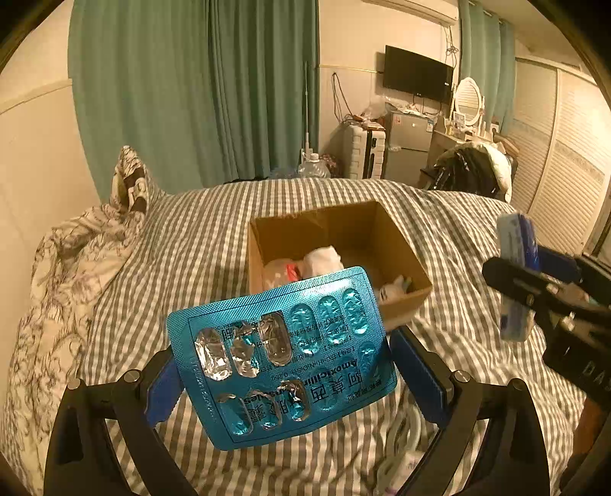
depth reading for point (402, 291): 0.304 meters
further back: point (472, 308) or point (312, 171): point (312, 171)
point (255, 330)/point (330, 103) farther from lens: point (330, 103)
